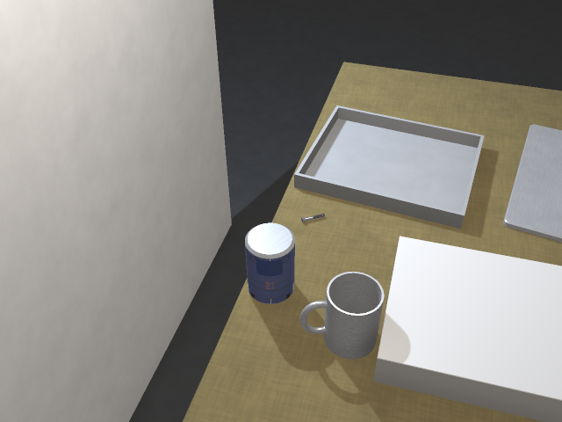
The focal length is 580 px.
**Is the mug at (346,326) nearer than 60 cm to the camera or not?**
no

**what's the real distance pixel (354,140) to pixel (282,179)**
approx. 98.8 cm

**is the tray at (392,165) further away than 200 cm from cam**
no

